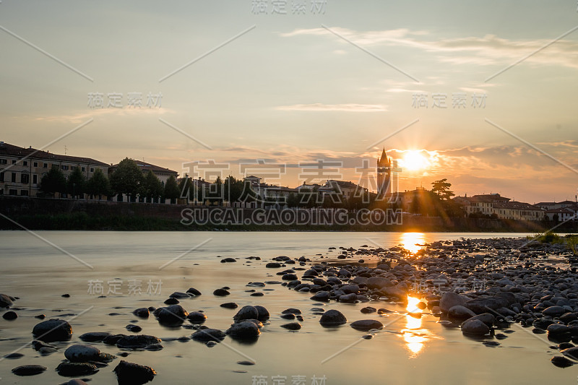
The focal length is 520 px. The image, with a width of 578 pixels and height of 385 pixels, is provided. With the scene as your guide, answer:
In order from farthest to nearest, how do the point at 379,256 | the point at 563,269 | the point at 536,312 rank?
the point at 379,256 > the point at 563,269 > the point at 536,312

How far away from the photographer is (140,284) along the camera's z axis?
16.3 meters

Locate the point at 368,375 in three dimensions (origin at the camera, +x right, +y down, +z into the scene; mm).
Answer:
(1077, 2488, 7082)

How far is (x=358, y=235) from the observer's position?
75.1 metres

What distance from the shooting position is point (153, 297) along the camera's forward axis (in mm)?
13383

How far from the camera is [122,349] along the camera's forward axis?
7.84 m

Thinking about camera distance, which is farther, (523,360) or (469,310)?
(469,310)

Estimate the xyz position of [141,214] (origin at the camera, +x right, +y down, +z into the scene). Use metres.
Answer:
(-21.76, 3.21, 77.00)

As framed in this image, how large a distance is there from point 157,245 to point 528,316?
33802 millimetres

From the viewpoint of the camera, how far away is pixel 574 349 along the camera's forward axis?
779cm

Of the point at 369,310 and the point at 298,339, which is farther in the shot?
the point at 369,310

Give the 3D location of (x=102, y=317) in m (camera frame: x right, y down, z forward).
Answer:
(-3.74, 2.51, 10.45)

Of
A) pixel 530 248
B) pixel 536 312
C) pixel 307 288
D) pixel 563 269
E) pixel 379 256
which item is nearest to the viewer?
pixel 536 312

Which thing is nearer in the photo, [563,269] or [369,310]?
[369,310]

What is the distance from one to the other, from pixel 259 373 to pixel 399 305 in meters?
5.88

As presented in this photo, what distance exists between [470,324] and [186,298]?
6942mm

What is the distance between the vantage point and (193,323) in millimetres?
9938

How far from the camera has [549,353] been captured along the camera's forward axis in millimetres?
8016

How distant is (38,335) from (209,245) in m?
32.2

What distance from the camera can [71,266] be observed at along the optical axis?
74.6 feet

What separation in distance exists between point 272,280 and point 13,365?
34.8 feet

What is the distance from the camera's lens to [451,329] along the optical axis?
9.67m

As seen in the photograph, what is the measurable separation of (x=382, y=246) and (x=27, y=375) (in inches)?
1506
